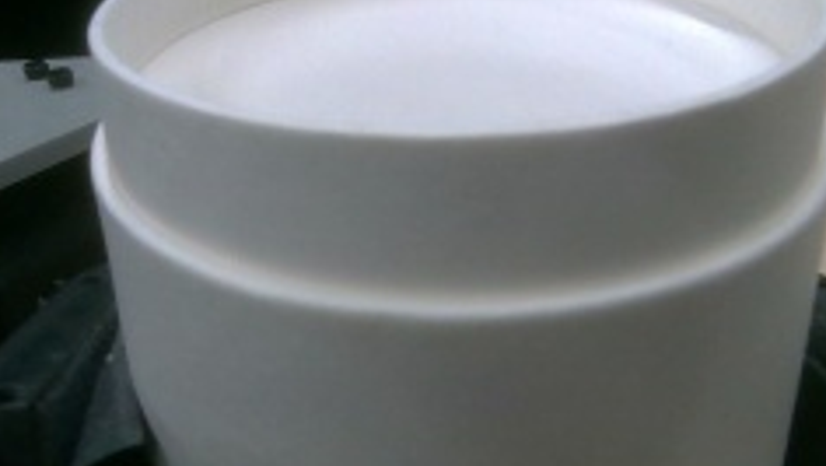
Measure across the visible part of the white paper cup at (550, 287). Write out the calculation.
Physical size ≈ 5.4 cm
Endpoints: (117, 287), (813, 287)
Size in the image = 813 − 117 = 696 px
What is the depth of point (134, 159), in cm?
5.4
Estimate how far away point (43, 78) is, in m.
0.13
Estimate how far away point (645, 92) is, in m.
0.07
